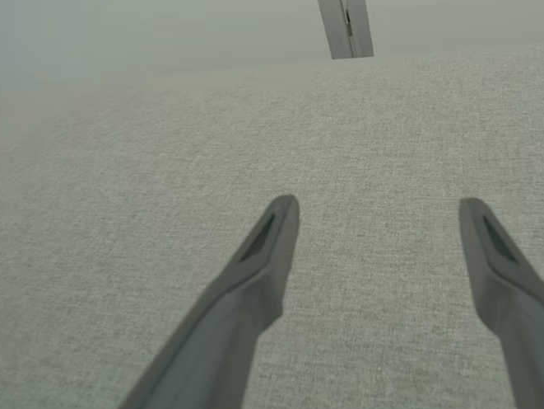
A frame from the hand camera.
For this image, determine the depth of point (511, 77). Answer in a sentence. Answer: The estimated depth of point (511, 77) from the camera is 273 millimetres.
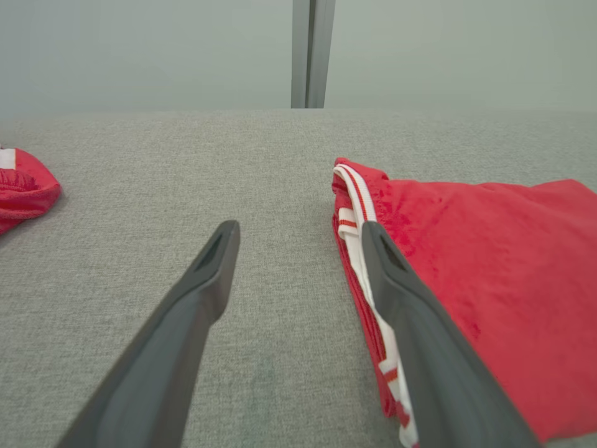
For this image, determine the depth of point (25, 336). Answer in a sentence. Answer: The estimated depth of point (25, 336) from the camera is 149 millimetres.
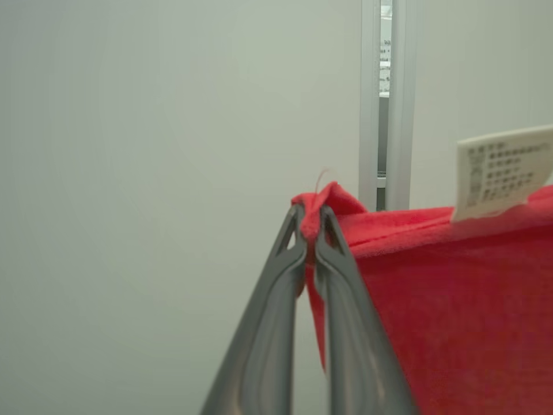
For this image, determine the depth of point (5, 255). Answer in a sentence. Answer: The estimated depth of point (5, 255) from the camera is 463 millimetres.
